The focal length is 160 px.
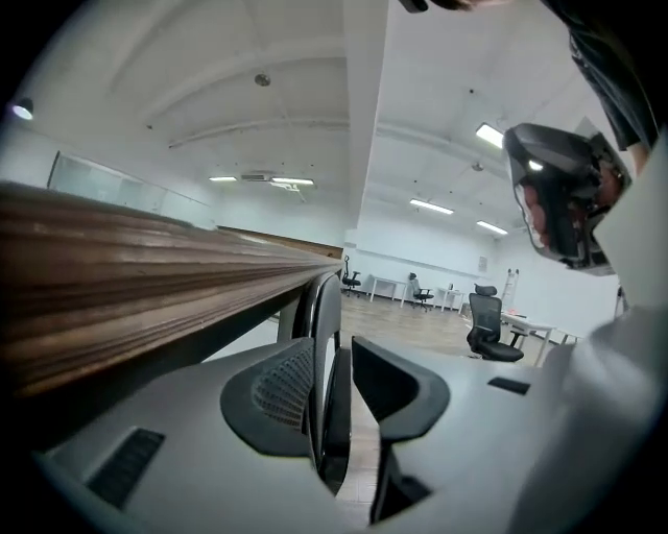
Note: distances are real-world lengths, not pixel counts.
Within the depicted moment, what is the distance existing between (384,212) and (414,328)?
377.1 centimetres

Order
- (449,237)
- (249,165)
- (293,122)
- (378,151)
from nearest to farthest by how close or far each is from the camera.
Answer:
(293,122) → (378,151) → (249,165) → (449,237)

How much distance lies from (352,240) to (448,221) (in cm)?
353.3

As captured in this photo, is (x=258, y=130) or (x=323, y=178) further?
(x=323, y=178)

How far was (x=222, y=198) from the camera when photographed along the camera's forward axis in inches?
217.83

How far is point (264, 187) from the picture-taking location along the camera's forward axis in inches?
208.74

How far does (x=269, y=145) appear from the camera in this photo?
3.10 m

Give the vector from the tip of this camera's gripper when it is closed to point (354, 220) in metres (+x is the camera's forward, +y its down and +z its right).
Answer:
(3.972, -1.192, 0.517)

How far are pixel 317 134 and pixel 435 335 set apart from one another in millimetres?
4532

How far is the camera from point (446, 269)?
193.11 inches

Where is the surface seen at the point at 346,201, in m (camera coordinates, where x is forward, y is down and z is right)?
(5.086, -2.075, 0.383)

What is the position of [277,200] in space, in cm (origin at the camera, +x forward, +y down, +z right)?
(531.7, -227.9, -209.1)

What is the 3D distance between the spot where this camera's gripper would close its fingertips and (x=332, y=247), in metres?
5.17

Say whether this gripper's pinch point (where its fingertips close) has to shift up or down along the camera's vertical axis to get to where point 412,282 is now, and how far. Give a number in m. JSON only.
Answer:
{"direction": "down", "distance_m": 0.591}

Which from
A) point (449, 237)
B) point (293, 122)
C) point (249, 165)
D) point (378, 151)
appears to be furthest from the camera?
point (449, 237)

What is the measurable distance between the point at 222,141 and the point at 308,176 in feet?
8.41

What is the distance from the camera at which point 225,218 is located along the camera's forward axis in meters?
5.58

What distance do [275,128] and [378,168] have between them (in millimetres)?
2540

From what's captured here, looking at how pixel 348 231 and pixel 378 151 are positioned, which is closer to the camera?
pixel 378 151

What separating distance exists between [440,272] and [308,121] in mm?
5808

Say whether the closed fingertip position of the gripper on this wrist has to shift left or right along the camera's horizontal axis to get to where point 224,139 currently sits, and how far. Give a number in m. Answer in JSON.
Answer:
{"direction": "left", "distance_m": 2.708}

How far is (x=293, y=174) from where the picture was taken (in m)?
4.35

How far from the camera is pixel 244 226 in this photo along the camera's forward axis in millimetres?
5509

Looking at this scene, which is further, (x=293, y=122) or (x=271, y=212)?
(x=271, y=212)

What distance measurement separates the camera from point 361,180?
200.7 centimetres

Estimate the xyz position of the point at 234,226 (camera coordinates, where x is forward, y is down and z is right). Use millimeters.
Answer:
(5558, -1450, -3985)

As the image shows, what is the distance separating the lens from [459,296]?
15.674 feet
